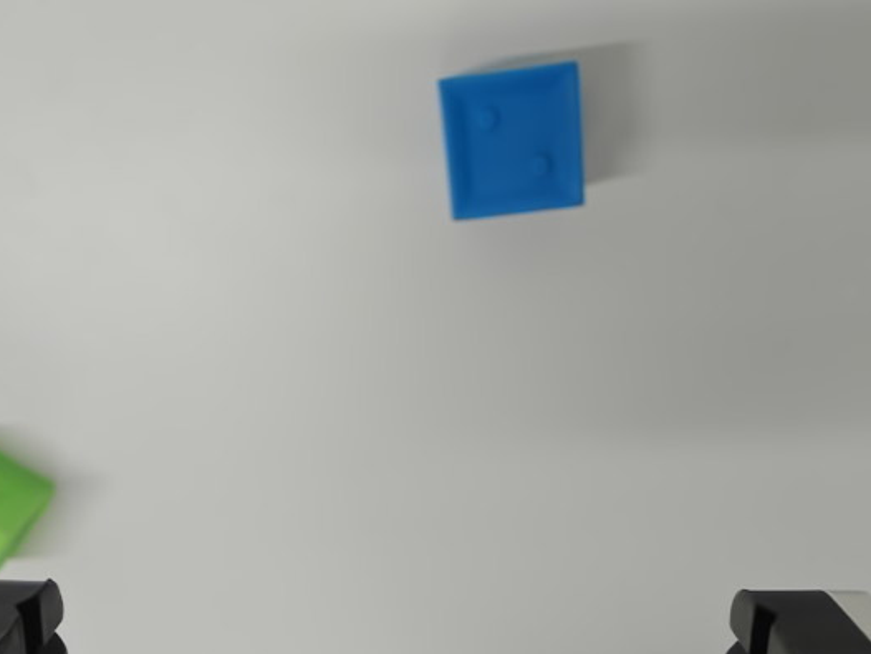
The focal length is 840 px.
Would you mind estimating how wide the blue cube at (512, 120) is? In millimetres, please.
Just about 53 millimetres.
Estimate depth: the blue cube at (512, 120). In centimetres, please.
33.1 centimetres or so.
